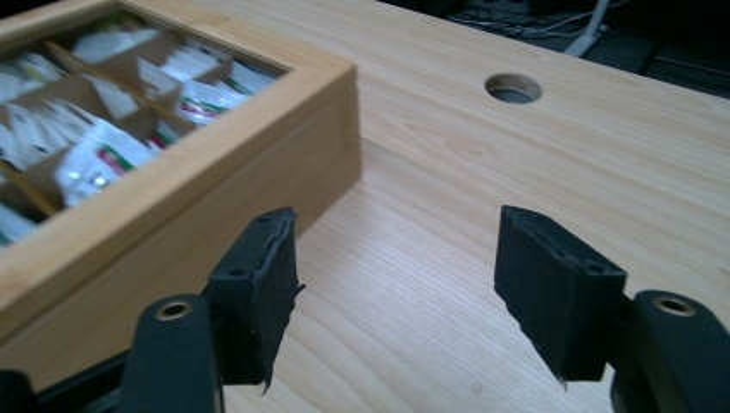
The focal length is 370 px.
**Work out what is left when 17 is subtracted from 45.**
28

**How much distance separates the camera from the point at column 357, row 269?**
about 21.9cm

**Range to the box seen at column 190, row 162?**
about 15.3cm

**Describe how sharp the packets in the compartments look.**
Somewhat blurry

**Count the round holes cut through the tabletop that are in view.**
Just one

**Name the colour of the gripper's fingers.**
The gripper's fingers are black.

